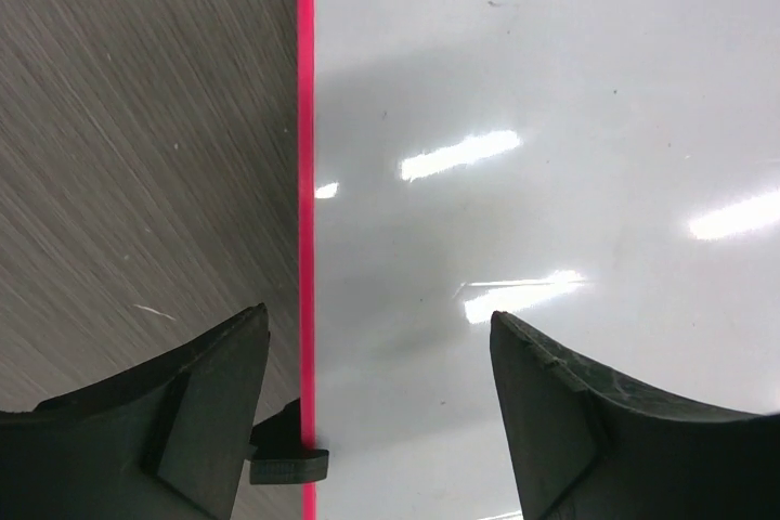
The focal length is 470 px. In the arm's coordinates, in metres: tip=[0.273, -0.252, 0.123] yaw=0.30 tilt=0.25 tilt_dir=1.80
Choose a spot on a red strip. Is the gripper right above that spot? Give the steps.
Red strip: pixel (307, 264)
Going straight down, the gripper lands at: (377, 257)
Error right in the picture ≈ -0.027 m
Error up in the picture ≈ -0.002 m
Picture right, in the arm's axes = (cos(yaw), sin(yaw)) = (cos(0.30), sin(0.30)) = (0.955, 0.296)
Picture up, in the arm's axes = (-sin(yaw), cos(yaw)) = (-0.296, 0.955)
Move = error right × picture right + error up × picture up = -0.027 × (0.955, 0.296) + (-0.002) × (-0.296, 0.955) = (-0.025, -0.010) m
New position = tip + move = (0.273, -0.252) + (-0.025, -0.010) = (0.248, -0.262) m
Distance to move = √((-0.025)² + (-0.010)²) = 0.027 m
Lined up (within 0.02 m)? 0.027 ≥ 0.02, so no
